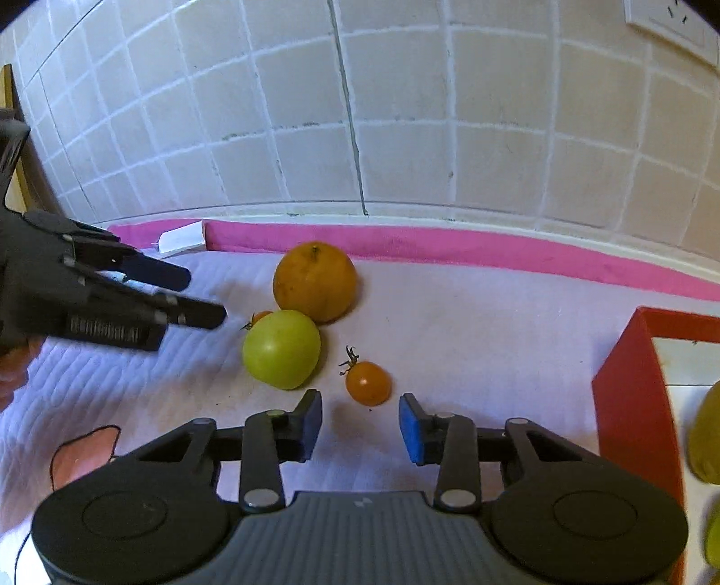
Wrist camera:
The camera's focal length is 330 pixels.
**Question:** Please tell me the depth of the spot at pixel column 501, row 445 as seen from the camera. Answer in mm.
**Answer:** That's 86 mm.

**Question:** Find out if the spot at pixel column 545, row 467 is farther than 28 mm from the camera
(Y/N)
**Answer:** Y

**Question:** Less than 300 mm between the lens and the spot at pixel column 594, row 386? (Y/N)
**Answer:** Y

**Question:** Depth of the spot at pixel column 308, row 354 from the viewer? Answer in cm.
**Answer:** Looks like 19.2 cm.

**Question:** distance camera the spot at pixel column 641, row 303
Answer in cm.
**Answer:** That's 19.6 cm.

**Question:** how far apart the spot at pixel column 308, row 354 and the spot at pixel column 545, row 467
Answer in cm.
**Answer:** 14.9 cm or so.

